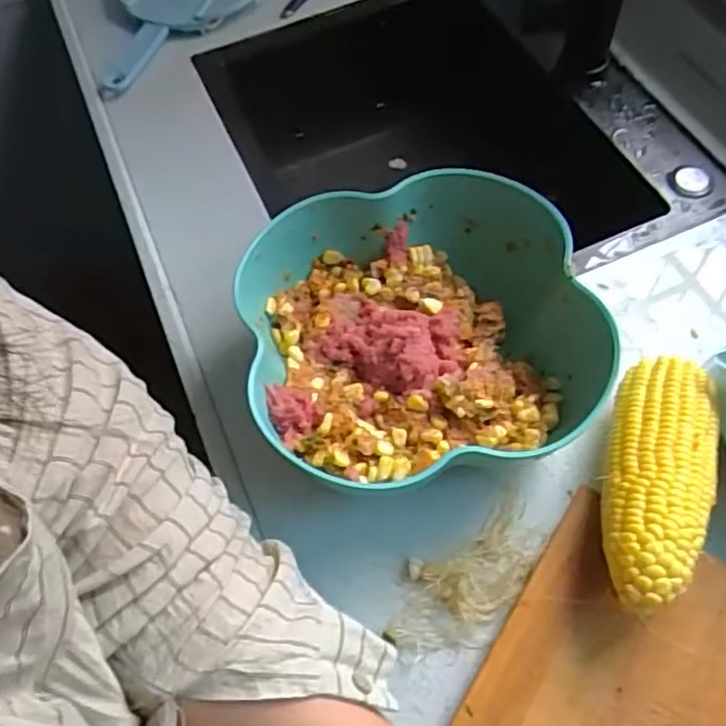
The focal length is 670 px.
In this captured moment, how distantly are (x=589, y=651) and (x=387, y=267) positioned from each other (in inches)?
12.02

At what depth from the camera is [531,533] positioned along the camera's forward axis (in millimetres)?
460

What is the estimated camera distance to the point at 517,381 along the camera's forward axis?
48.8cm

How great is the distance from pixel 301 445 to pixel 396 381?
0.261 feet

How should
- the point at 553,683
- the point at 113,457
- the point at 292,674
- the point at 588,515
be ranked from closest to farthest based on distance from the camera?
the point at 113,457
the point at 292,674
the point at 553,683
the point at 588,515

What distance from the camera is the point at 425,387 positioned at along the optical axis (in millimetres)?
461

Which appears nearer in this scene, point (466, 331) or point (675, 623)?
point (675, 623)

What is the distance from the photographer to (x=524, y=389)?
485 mm

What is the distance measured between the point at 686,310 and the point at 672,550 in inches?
9.71

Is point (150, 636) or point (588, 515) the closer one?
point (150, 636)

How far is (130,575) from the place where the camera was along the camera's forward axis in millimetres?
280

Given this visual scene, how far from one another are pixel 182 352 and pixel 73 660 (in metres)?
0.324

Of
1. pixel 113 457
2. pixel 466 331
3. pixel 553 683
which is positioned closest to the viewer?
pixel 113 457

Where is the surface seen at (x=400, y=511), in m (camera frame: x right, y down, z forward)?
(0.027, 0.107, 0.481)

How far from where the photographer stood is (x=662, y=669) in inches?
15.63

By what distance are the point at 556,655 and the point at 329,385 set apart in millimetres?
229

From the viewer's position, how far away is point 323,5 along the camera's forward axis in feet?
2.597

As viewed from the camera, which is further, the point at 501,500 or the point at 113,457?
the point at 501,500

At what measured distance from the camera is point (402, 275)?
531 millimetres

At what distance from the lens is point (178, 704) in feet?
0.950

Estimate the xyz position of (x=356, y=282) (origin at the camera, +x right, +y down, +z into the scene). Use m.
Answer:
(-0.005, -0.064, 0.532)

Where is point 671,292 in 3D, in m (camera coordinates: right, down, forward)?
(0.258, -0.059, 0.561)

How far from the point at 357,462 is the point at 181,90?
1.633ft
